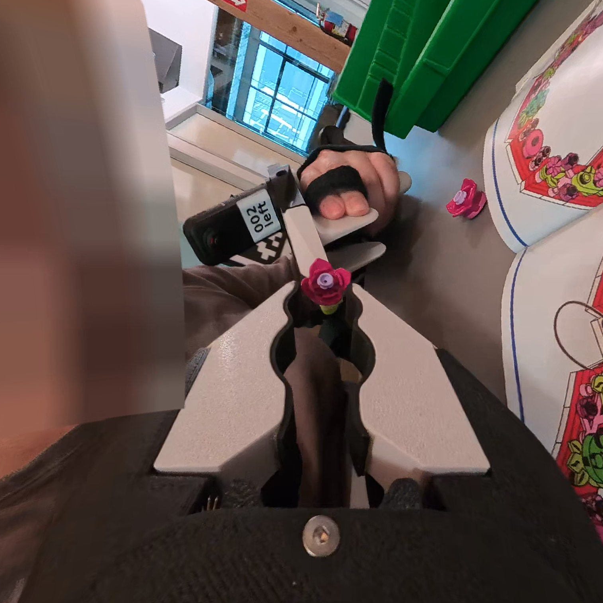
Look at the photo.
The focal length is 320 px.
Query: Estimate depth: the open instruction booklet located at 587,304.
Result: 8.9 centimetres.
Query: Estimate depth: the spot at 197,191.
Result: 302.2 centimetres.
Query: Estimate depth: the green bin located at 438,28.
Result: 22.0 centimetres.
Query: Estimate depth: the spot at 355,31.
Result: 240.2 centimetres.
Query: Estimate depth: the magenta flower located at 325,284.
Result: 14.5 centimetres.
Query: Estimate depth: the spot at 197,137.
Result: 359.1 centimetres.
